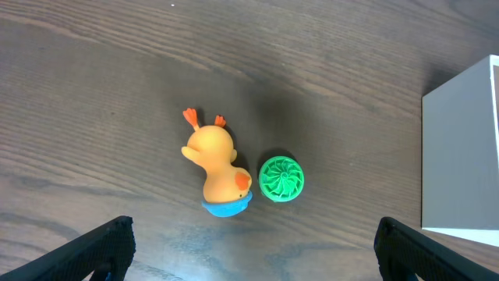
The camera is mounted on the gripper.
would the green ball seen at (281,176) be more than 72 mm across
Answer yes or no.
no

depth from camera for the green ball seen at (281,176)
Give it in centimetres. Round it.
28 cm

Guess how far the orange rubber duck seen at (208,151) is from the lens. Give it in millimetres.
268 mm

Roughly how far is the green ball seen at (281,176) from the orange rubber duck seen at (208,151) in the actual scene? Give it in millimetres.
86 mm

